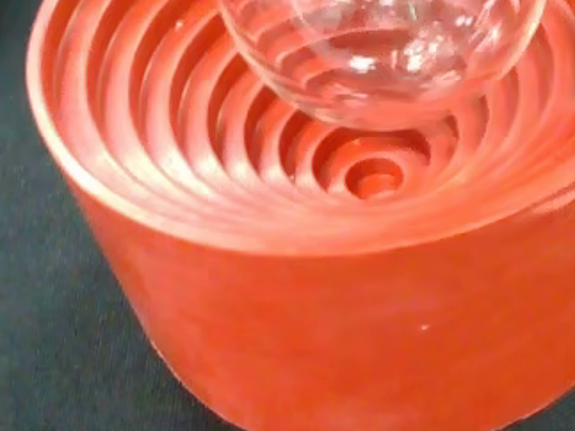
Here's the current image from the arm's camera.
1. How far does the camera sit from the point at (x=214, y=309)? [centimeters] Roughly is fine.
I'd estimate 14 centimeters.
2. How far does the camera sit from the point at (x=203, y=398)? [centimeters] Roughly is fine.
I'd estimate 17 centimeters.
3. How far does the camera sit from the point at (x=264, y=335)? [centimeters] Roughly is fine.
I'd estimate 15 centimeters.
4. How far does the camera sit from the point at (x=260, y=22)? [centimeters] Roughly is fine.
I'd estimate 15 centimeters.
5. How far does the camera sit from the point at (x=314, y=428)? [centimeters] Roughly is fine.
I'd estimate 16 centimeters.
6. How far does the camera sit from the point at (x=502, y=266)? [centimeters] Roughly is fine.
I'd estimate 13 centimeters.
